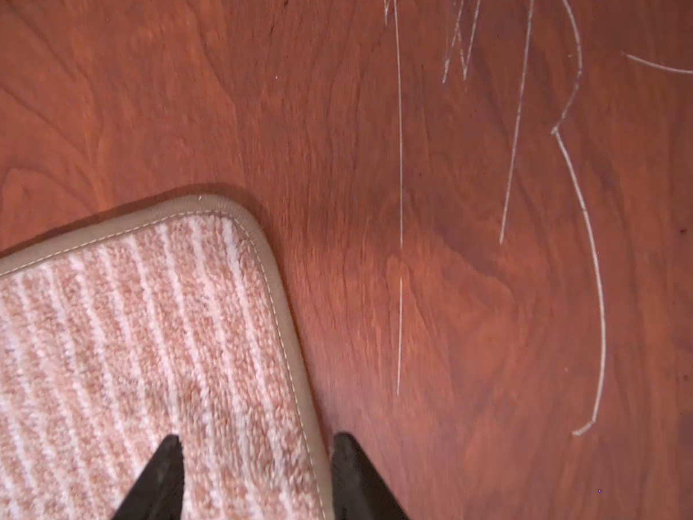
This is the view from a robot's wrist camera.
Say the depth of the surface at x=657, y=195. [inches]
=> It's roughly 6.9 in from the lens.
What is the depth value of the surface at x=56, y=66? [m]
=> Approximately 0.137 m.
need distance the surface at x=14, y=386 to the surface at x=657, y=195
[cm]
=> Around 27.6 cm.
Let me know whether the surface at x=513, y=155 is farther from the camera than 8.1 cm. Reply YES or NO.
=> YES
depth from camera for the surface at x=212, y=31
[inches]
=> It's roughly 5.7 in from the lens.
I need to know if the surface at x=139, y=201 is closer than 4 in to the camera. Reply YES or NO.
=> NO
